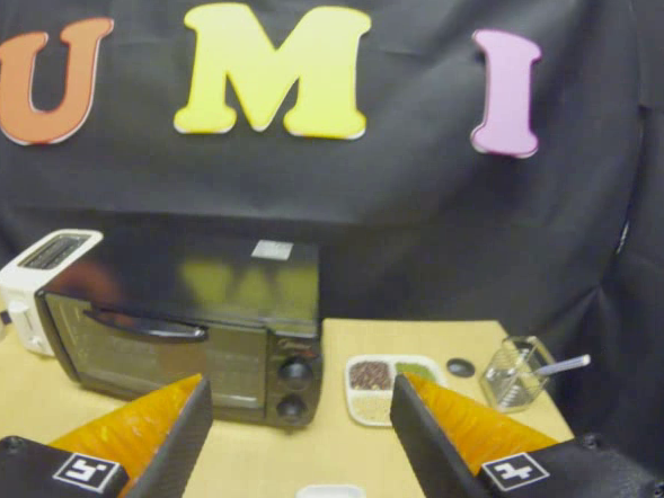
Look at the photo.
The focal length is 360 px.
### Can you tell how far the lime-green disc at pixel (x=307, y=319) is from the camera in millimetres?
I don't see the lime-green disc anywhere in the frame.

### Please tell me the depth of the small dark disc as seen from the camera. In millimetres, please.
565 mm

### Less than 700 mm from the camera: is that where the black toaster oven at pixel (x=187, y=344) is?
Yep

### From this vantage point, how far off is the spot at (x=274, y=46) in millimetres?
571 mm

